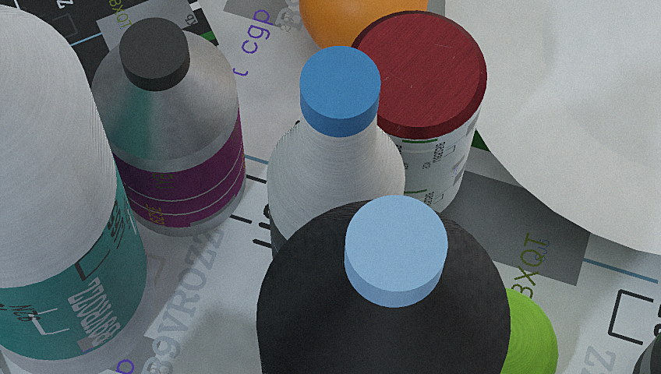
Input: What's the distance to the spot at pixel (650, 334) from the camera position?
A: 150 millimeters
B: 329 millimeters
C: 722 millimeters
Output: C
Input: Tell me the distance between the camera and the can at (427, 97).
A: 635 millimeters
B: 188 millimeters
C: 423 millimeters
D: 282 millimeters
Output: A
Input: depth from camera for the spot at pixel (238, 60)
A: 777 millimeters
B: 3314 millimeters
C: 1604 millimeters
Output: A
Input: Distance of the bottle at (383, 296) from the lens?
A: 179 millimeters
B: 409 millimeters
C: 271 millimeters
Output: B
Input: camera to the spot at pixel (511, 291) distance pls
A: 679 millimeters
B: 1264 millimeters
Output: A
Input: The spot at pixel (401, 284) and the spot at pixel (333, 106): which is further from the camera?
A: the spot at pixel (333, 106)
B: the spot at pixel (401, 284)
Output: A
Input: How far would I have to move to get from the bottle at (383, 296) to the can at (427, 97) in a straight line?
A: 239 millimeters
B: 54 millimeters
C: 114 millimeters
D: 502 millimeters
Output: A
